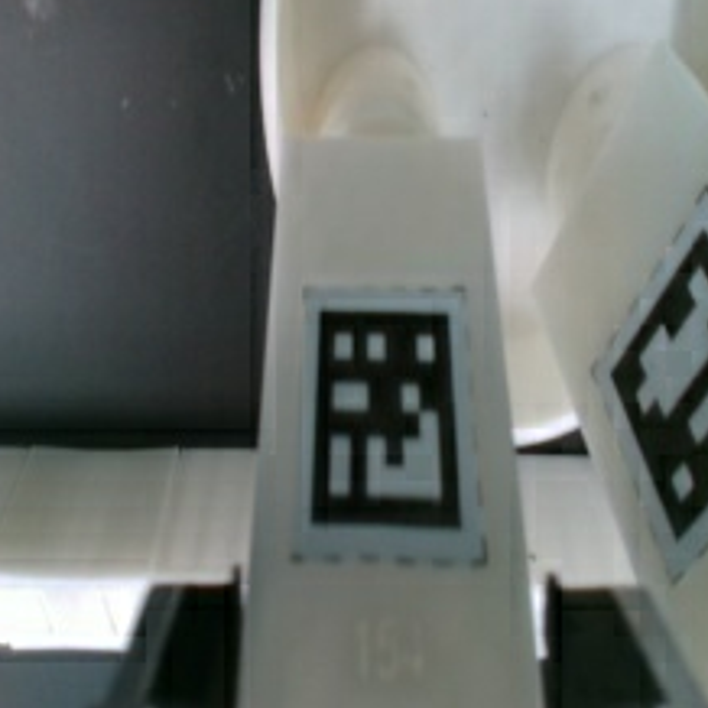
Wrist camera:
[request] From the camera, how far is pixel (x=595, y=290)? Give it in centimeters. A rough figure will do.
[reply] 10 cm
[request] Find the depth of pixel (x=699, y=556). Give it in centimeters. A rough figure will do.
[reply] 8 cm
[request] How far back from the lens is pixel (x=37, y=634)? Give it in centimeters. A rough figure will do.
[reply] 17 cm
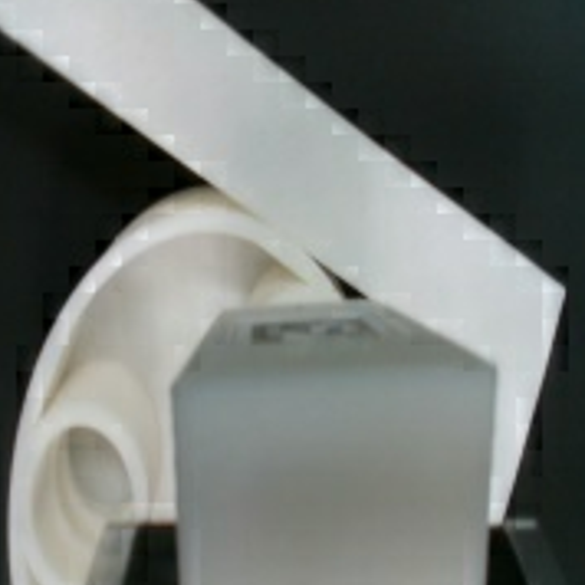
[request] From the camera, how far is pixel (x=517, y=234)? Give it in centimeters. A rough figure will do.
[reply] 16 cm
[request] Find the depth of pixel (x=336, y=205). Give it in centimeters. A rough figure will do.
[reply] 13 cm
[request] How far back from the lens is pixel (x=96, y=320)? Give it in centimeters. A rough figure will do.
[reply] 15 cm
